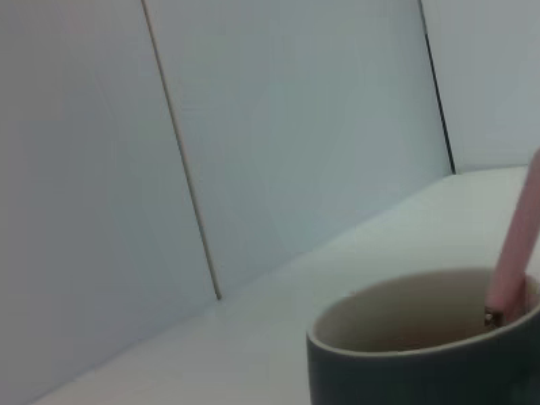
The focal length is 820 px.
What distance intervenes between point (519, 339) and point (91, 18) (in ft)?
1.44

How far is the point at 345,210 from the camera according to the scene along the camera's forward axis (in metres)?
0.79

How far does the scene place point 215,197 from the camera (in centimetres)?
65.9

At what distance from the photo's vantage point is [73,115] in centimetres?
55.9

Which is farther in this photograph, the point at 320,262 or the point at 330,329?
the point at 320,262

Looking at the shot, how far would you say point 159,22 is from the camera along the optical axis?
61.9 cm

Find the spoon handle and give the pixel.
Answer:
(521, 228)

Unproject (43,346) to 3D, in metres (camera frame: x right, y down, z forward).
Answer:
(-0.147, 0.094, 0.540)

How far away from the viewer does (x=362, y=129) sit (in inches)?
31.90

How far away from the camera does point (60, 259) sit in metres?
0.55

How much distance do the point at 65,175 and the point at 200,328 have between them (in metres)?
0.15

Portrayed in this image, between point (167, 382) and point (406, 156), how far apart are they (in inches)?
17.29

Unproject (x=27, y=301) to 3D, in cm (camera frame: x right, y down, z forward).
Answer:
(-15.6, 6.4, 53.1)

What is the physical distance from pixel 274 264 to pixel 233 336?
0.482 feet

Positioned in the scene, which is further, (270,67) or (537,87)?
(537,87)

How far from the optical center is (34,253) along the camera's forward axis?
0.54m

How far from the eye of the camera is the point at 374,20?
82.9 cm

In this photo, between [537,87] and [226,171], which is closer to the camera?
[226,171]
